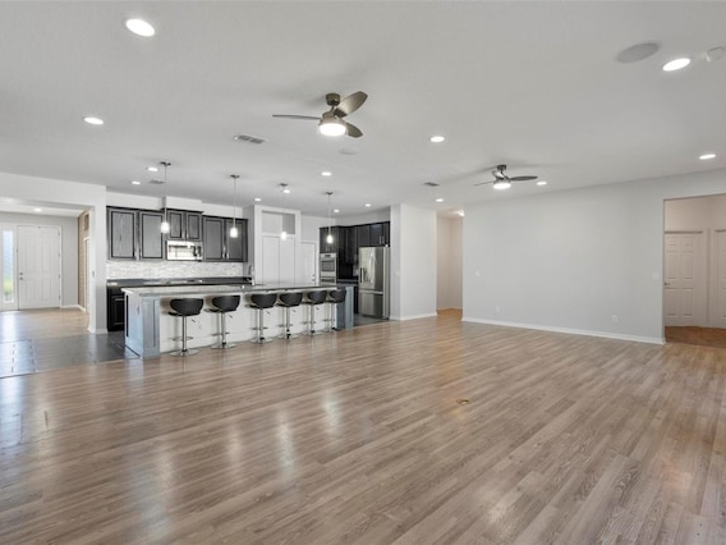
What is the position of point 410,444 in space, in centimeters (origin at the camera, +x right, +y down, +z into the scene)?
(36, 129, 282)

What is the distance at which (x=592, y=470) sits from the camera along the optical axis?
2484 millimetres

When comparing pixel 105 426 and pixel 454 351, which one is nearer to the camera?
pixel 105 426

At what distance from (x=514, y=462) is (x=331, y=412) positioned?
1.57 metres

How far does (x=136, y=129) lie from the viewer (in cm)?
431

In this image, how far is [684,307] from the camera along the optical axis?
8.25 meters

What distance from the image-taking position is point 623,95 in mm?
3374

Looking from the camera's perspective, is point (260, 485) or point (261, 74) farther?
point (261, 74)

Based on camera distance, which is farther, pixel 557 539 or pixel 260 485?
pixel 260 485

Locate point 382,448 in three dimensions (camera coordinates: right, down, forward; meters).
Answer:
(0.15, 1.29, 2.76)

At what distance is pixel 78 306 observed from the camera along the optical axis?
37.1 feet

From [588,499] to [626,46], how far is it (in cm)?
299

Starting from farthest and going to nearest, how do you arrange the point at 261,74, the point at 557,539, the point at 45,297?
1. the point at 45,297
2. the point at 261,74
3. the point at 557,539

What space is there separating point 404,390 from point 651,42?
3539 millimetres

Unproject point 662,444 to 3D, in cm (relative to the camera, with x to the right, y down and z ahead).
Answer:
(228, 131, 285)

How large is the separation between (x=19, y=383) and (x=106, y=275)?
3988 mm

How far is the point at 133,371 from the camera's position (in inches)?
184

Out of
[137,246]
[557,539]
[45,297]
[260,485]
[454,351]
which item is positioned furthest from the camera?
[45,297]

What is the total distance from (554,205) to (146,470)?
8056 mm

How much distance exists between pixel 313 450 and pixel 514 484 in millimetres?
1353

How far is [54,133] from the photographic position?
4459 mm

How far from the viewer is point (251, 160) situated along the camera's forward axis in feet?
18.2

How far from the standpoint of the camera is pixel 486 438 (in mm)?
2931
